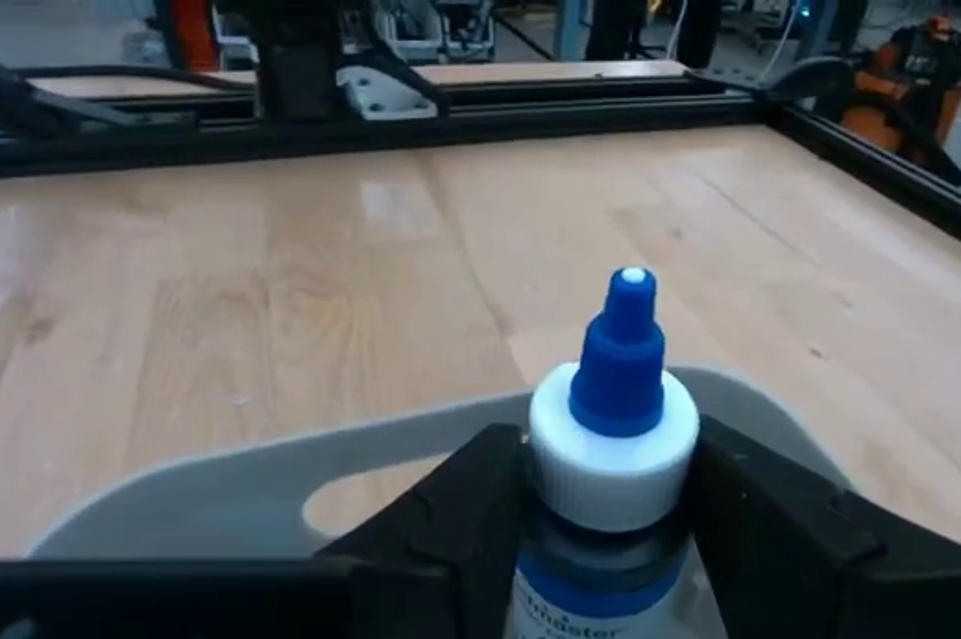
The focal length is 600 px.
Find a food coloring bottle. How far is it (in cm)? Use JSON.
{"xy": [612, 399], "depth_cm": 9.0}
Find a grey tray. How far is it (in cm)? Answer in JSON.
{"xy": [230, 470], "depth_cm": 10.9}
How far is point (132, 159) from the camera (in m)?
0.35
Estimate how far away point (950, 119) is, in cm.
238.0
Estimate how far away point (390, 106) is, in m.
0.40
